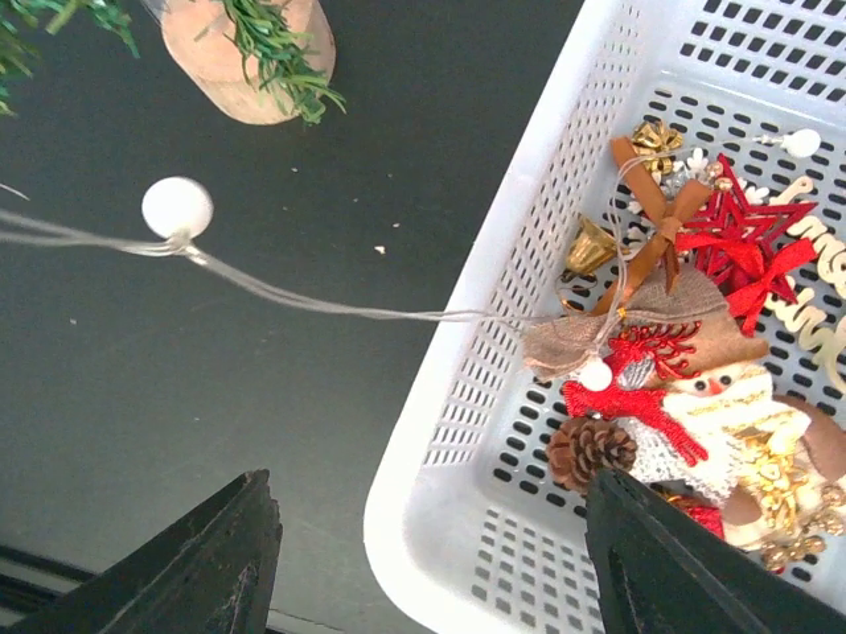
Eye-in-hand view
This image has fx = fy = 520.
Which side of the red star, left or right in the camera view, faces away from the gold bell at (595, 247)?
right
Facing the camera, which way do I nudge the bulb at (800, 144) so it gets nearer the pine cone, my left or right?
right
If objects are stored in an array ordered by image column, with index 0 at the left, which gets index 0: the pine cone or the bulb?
the pine cone
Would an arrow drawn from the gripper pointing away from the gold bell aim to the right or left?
left
